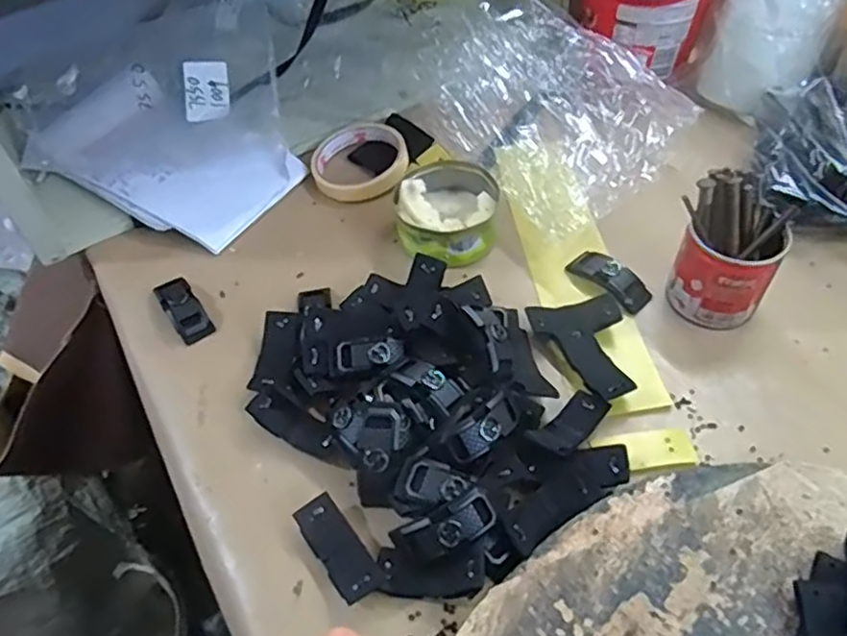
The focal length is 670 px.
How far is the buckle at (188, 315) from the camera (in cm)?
50.5
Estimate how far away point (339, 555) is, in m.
0.377
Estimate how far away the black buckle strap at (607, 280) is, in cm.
50.0
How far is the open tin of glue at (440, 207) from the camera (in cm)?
53.2
